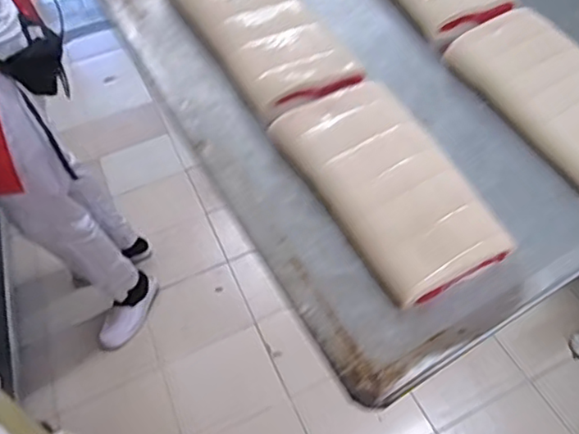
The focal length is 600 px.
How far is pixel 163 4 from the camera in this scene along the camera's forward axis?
40.6 cm

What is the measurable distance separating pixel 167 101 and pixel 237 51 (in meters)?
0.051

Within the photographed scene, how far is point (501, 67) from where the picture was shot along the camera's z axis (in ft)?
1.135

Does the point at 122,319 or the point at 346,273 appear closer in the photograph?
the point at 346,273

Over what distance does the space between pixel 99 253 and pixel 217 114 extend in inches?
62.31

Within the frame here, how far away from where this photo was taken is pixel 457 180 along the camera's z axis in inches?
12.33

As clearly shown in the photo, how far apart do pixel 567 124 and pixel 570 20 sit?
12.3cm

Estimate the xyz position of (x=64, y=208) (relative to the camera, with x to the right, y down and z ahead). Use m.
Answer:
(-0.571, -0.022, 1.700)

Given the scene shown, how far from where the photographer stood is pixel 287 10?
1.263 ft

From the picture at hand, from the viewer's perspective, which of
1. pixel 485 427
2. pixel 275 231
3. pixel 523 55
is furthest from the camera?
pixel 485 427

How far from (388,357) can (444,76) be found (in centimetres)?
19.2

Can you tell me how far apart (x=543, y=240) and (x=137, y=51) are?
260 mm

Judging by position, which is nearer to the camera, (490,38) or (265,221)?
(265,221)

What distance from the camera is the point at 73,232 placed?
5.686ft

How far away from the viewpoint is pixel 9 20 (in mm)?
1522

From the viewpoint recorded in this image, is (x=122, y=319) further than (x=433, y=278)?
Yes

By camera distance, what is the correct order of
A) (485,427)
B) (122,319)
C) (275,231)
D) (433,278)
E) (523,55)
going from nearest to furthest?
(433,278) < (275,231) < (523,55) < (485,427) < (122,319)

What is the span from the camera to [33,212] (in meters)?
1.634

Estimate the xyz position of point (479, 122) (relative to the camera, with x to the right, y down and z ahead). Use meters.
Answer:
(0.115, -0.058, 0.352)

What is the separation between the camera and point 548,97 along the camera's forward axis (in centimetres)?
33.5

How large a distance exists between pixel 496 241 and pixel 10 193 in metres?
1.528

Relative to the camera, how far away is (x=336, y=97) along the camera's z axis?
340mm

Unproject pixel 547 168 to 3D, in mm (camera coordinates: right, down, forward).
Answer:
(149, -29, 328)
